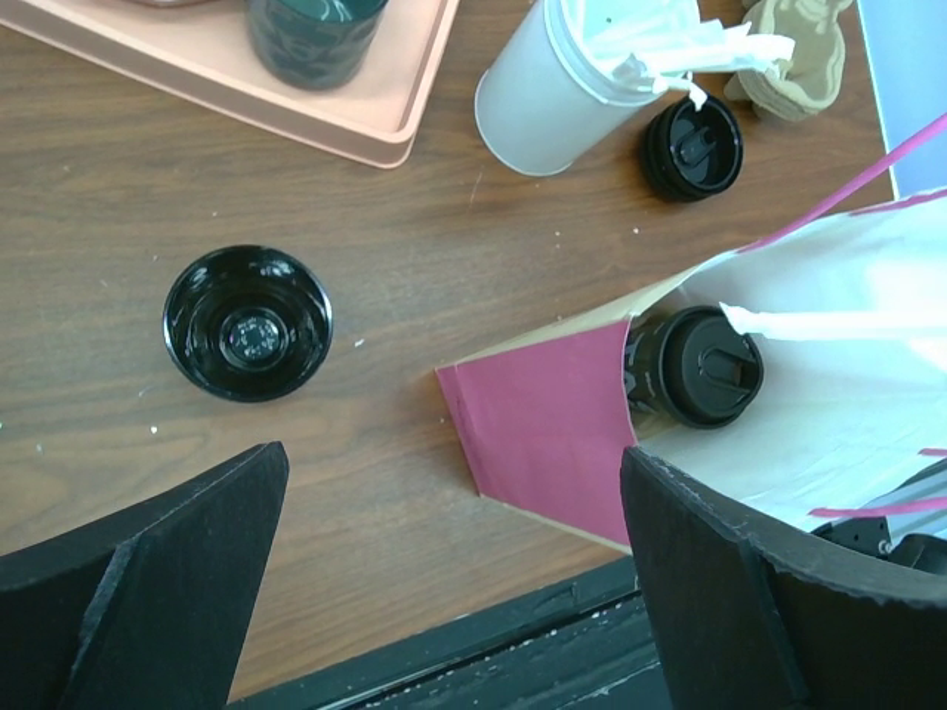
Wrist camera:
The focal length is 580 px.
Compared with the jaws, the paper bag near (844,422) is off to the right.
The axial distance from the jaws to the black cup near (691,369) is 17.6 centimetres.
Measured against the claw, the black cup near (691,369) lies right.
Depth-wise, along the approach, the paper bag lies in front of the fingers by 11.2 centimetres.
